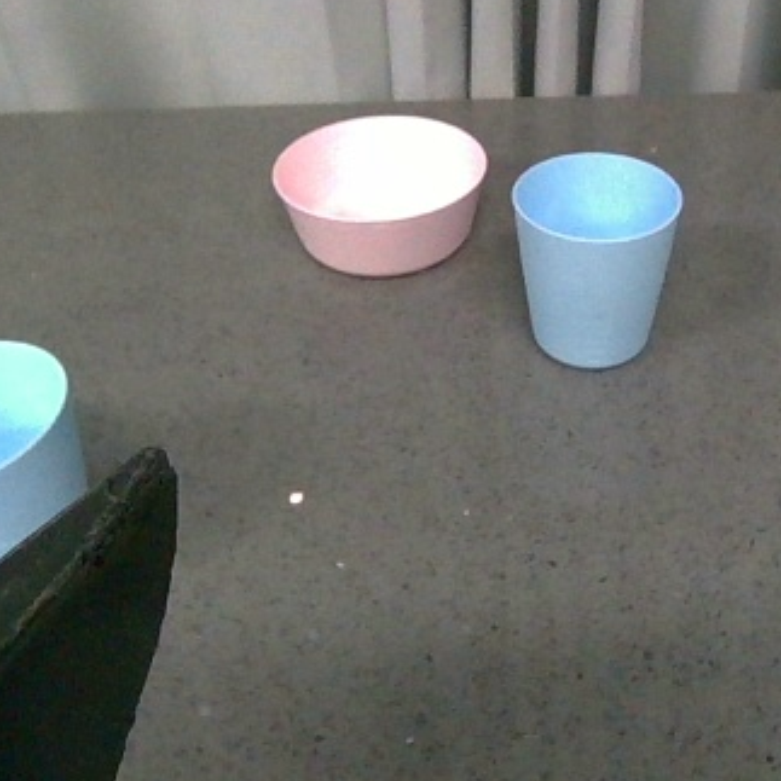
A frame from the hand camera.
Query: the cup located at (596,211) how wide
Result: The physical width of the cup located at (596,211) comes out to 0.063 m.
Query: What is the distance between the camera and the cup located at (596,211)?
Result: The distance between the camera and the cup located at (596,211) comes out to 0.469 m.
Query: How much length does the cup located at (596,211) have?
Result: Judging from the image, the cup located at (596,211) is about 0.103 m long.
